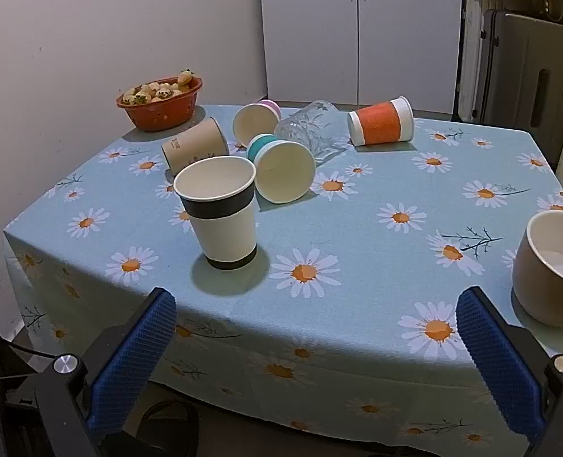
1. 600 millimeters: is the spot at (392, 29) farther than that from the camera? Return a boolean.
True
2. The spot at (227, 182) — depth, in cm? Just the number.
32.4
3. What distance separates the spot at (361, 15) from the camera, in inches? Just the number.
55.8
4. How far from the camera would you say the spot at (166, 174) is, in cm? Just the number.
50.6
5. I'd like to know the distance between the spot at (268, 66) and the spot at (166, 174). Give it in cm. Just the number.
146.8
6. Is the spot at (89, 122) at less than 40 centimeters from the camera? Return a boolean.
False
